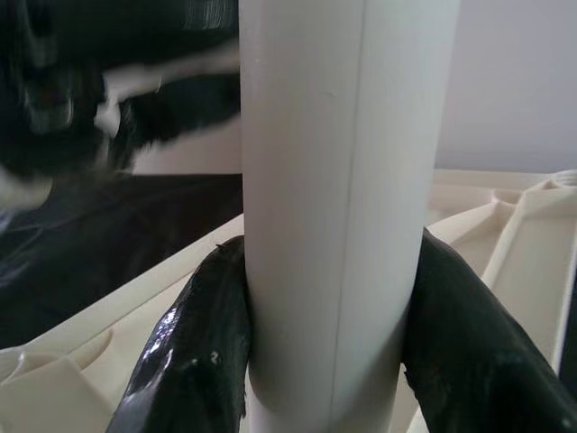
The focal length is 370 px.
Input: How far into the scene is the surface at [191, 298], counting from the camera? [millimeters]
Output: Roughly 66mm from the viewpoint.
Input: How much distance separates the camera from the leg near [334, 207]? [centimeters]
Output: I'd say 5.9cm.
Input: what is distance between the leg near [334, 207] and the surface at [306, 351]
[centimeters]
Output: My estimate is 2.8cm.
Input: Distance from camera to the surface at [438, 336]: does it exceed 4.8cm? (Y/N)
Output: Y.
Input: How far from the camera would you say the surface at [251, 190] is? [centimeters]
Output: The surface at [251, 190] sits about 6.6cm away.
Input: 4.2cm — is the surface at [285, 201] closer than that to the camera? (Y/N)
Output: N.
